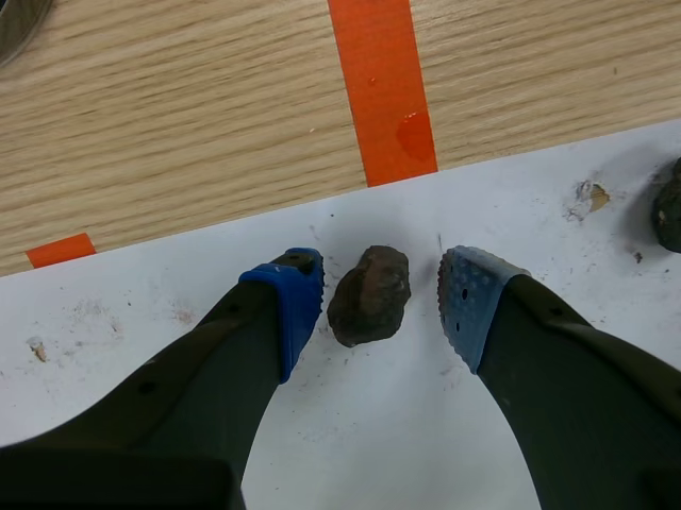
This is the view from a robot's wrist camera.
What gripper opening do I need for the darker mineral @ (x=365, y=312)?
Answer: 21 millimeters
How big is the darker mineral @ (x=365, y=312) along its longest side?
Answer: 31 millimeters
